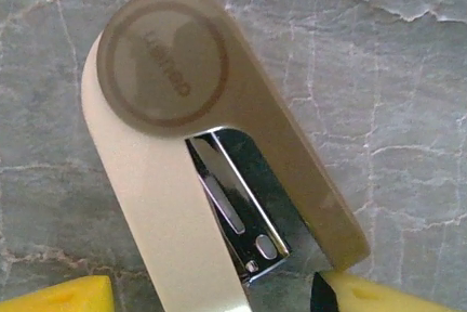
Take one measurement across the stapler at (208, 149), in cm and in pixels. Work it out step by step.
True size ≈ 3.5 cm
Opposite edges: (118, 199), (286, 108)
Size in the image = sqrt((286 - 118)^2 + (199 - 108)^2) = 191 px
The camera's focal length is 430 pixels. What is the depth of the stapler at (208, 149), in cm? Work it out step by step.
Distance from the camera = focal length * true size / size in the image = 430 * 3.5 / 191 = 7.9 cm
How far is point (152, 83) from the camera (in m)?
0.073
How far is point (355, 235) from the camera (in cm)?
8.2
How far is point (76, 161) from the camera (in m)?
0.100
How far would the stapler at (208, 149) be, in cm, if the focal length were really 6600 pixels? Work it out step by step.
Distance from the camera = focal length * true size / size in the image = 6600 * 3.5 / 191 = 120.9 cm
